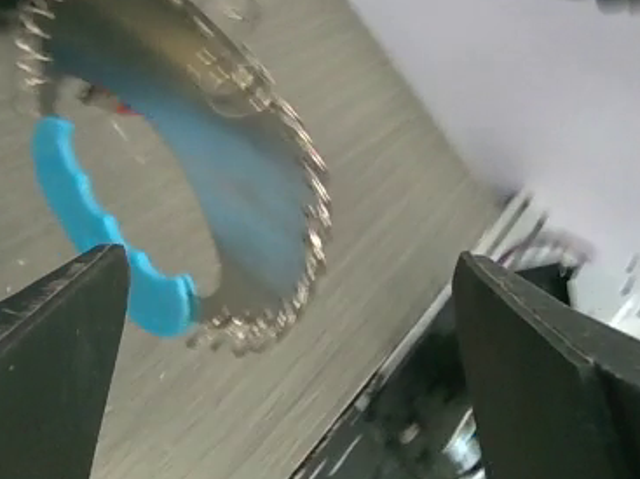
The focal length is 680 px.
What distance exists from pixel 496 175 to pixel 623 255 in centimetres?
17.1

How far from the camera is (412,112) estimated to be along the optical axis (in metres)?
0.75

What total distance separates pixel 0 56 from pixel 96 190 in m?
0.11

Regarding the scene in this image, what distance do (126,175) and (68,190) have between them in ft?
0.64

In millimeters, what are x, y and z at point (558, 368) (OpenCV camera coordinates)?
(32, 17, 94)

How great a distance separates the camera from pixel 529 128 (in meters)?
0.79

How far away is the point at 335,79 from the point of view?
0.69m

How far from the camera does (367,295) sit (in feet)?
1.93

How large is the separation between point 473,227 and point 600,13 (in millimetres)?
255

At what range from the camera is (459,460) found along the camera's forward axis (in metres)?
0.58

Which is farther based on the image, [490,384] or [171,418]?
[171,418]

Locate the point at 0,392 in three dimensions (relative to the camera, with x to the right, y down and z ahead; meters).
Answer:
(-0.042, 0.020, 0.089)

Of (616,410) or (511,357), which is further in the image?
(511,357)

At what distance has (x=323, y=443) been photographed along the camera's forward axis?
501 millimetres

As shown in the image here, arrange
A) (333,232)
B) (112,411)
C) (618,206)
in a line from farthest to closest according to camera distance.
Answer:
(618,206), (333,232), (112,411)

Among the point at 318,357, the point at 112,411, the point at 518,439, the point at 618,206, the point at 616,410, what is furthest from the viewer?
the point at 618,206

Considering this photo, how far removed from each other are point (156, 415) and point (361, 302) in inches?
8.43

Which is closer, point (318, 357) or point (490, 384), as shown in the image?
point (490, 384)

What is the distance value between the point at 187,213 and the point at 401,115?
1.046 feet

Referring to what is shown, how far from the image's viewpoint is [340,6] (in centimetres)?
74.9

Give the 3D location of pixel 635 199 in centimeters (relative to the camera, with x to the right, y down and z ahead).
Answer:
(35.1, -4.5, 76.8)

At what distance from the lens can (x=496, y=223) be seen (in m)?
0.77

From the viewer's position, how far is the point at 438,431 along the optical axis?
0.57 meters
